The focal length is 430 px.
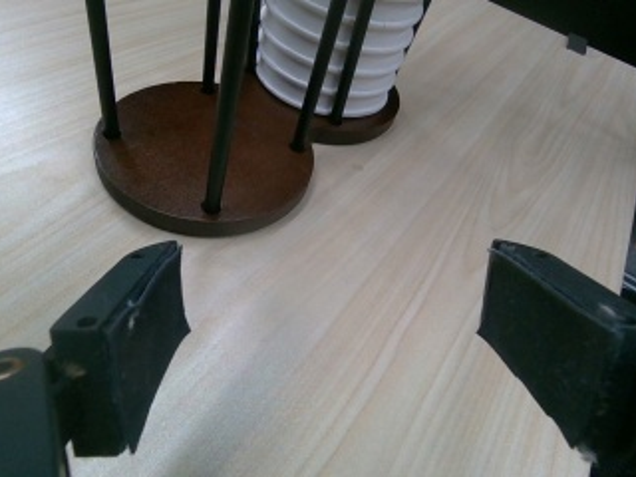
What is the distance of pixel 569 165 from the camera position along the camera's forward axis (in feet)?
1.022

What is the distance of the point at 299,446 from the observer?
0.144 m

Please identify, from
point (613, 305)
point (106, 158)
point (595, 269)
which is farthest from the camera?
point (595, 269)

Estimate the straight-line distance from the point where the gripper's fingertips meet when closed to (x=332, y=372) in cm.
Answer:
6.7

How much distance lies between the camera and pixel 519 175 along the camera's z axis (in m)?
0.286

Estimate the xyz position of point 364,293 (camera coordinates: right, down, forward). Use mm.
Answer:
(20, 24, 193)

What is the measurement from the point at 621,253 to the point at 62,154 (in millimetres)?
309

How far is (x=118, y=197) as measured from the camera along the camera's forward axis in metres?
0.183

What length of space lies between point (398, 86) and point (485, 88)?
86mm

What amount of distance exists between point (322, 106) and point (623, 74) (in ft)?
1.276

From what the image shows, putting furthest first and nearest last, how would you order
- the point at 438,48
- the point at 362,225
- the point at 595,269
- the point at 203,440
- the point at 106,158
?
the point at 438,48 → the point at 595,269 → the point at 362,225 → the point at 106,158 → the point at 203,440

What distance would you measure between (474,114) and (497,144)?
0.033 metres

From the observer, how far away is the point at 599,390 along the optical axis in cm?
6.8

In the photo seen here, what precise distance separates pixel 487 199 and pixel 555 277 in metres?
0.192

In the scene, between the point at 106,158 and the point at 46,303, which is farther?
the point at 106,158

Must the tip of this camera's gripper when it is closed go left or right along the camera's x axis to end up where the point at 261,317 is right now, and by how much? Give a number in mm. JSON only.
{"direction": "left", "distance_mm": 26}

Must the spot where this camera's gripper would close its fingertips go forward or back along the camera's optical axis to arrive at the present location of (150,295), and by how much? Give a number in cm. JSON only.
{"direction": "back", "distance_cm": 3.5}

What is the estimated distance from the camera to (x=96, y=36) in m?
0.158

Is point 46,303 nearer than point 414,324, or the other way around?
point 46,303

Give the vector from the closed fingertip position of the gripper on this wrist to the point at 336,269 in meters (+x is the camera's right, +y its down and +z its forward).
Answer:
(0.006, 0.006, 0.083)

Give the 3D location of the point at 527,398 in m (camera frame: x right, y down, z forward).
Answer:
(0.085, 0.065, 0.179)

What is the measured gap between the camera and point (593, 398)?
0.069m

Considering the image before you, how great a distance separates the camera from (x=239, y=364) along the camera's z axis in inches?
6.15

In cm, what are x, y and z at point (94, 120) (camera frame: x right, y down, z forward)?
(-11.7, -6.2, 21.8)

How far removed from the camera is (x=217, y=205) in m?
0.181

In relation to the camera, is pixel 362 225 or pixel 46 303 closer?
pixel 46 303

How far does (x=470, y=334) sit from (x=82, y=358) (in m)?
0.167
